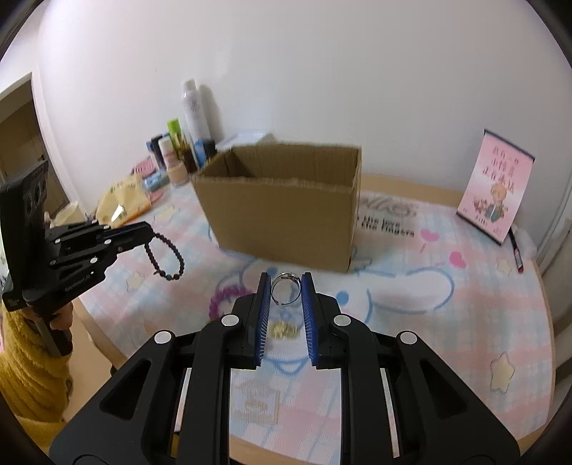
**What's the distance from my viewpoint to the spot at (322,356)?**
Looks like 6.7 cm.

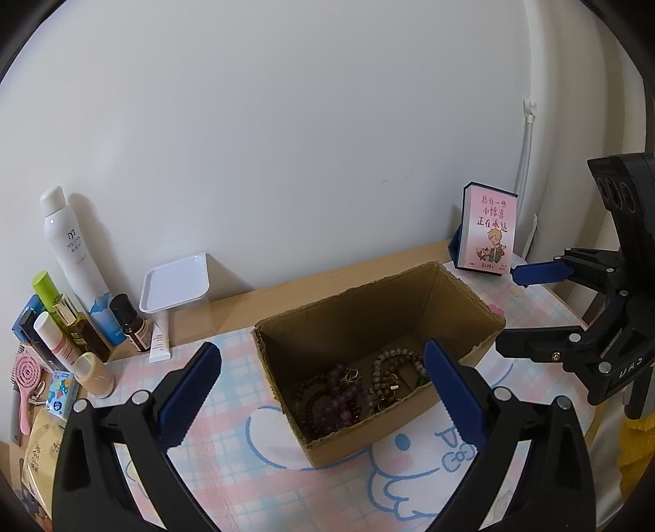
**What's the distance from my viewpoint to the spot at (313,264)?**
Looks like 41.6 cm.

